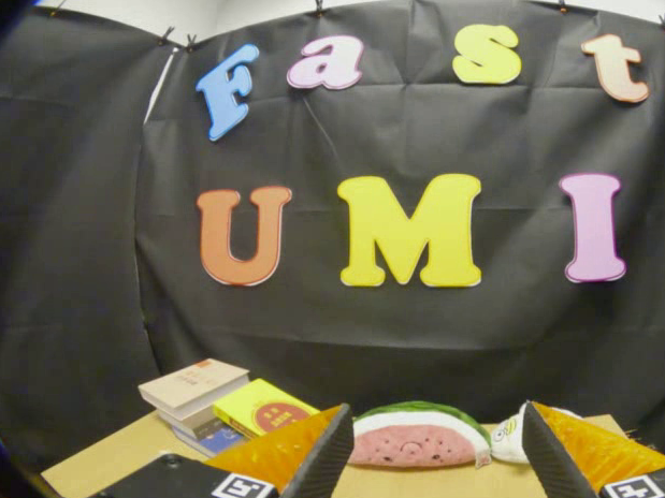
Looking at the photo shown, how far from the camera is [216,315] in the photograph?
1028mm

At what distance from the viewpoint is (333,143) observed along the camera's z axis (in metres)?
0.93

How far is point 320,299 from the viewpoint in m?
0.92

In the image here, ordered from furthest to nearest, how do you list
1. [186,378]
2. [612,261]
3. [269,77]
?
[269,77], [186,378], [612,261]

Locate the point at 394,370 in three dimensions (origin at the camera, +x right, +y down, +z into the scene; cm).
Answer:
(14.2, 35.7, 82.8)

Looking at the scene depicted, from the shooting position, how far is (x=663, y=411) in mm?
526

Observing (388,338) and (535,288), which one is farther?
(388,338)

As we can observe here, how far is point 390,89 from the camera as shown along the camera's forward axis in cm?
87.3

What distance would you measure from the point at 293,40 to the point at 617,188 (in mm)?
1170

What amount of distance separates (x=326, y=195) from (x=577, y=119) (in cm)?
71.9

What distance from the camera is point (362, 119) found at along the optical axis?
2.930 feet

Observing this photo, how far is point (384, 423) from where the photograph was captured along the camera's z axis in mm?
547

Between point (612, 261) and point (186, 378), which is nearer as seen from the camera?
point (612, 261)

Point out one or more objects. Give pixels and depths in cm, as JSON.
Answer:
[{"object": "watermelon-slice toy", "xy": [419, 437], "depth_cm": 51.4}]

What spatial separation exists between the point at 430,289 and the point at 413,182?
30.9 cm

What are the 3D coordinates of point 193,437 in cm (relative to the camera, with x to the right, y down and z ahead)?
(-34.8, 44.2, 59.7)

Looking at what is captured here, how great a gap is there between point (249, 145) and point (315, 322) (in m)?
0.64

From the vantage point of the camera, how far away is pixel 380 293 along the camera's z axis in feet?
2.83
